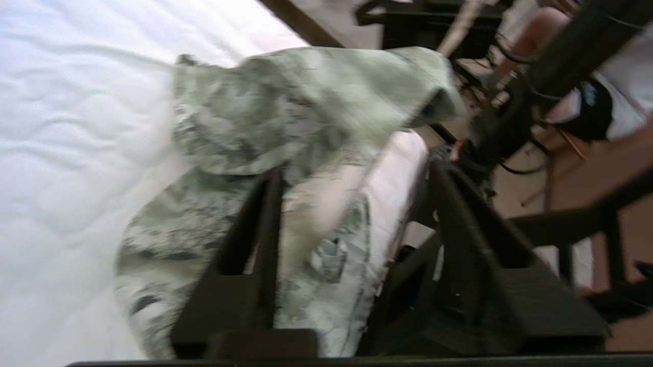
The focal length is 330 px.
lens-to-spot at (229, 47) distance - 601 millimeters
Euclidean the spot at (116, 62)–the spot at (137, 93) - 62 millimeters
the spot at (618, 121)-the spot at (120, 195) closer to camera - the spot at (120, 195)
closest to lens, the spot at (83, 125) or the spot at (648, 237) - the spot at (83, 125)
